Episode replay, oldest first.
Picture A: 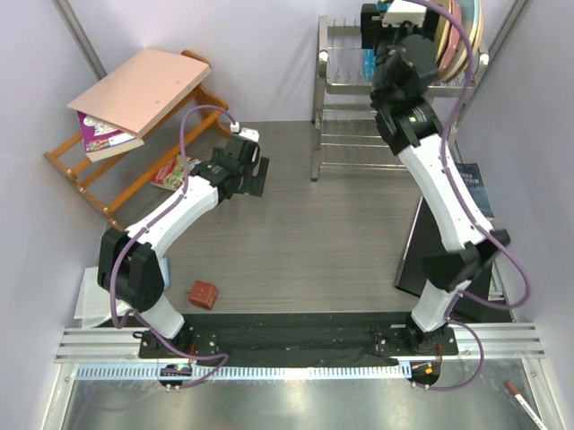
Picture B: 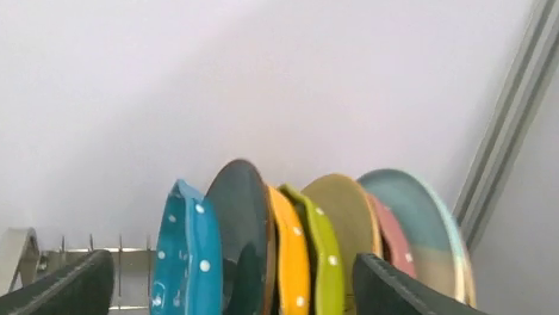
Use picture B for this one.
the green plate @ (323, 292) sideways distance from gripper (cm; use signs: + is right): 5.9
